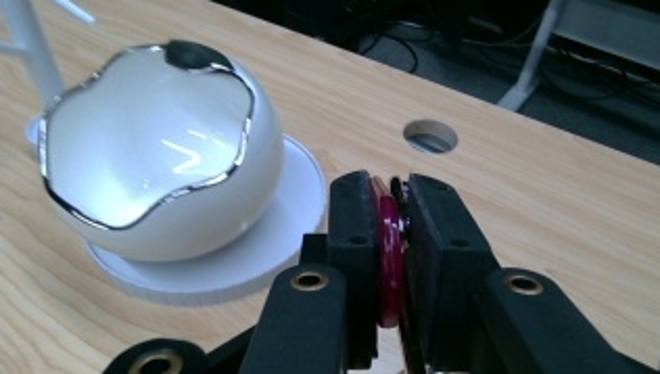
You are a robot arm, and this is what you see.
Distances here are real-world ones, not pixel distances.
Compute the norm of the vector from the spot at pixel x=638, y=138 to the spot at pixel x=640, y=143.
2.5 cm
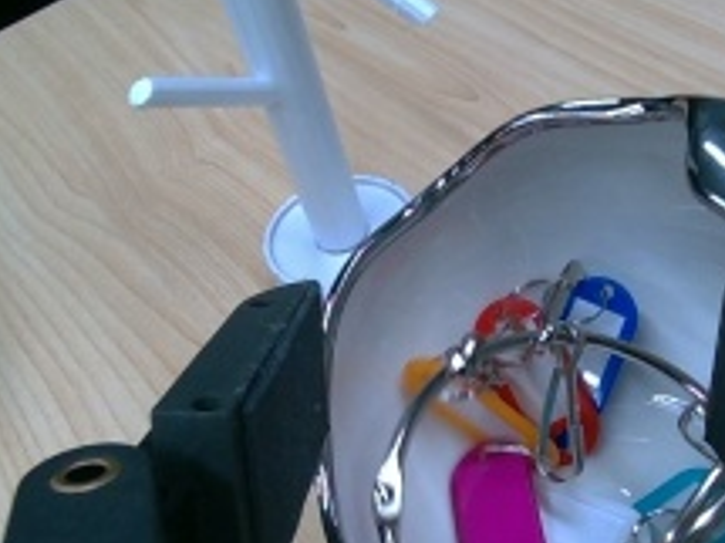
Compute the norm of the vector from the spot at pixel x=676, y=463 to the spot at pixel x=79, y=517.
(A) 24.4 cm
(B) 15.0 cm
B
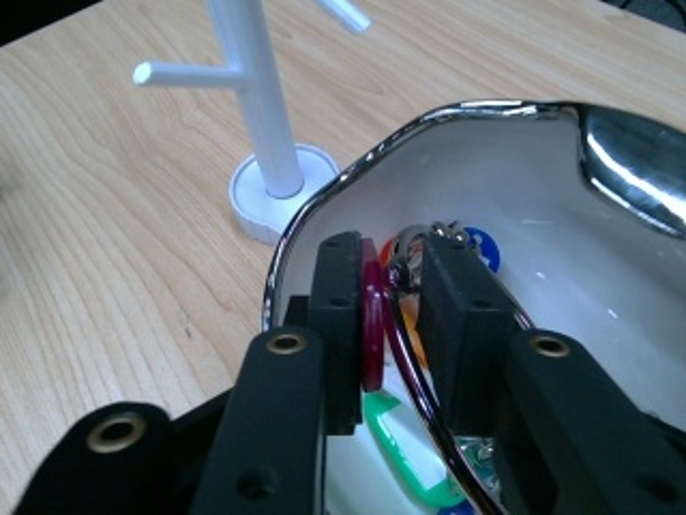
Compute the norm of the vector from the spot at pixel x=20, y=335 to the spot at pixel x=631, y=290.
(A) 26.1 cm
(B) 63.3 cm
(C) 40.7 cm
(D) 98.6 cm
A
